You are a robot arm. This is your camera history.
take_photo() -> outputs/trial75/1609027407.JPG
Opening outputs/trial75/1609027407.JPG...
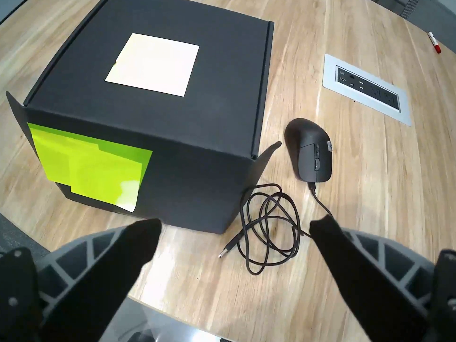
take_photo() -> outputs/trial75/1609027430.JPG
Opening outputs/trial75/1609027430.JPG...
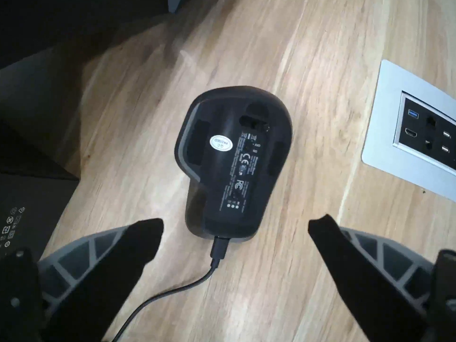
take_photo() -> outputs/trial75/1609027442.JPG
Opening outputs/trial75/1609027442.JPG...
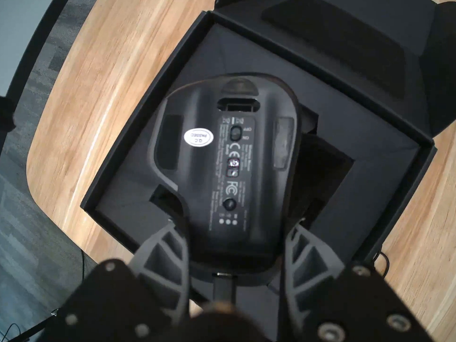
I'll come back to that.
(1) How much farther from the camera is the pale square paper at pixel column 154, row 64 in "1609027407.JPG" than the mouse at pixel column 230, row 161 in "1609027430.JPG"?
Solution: 6.6 cm
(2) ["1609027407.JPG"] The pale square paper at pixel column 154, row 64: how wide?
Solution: 7.7 cm
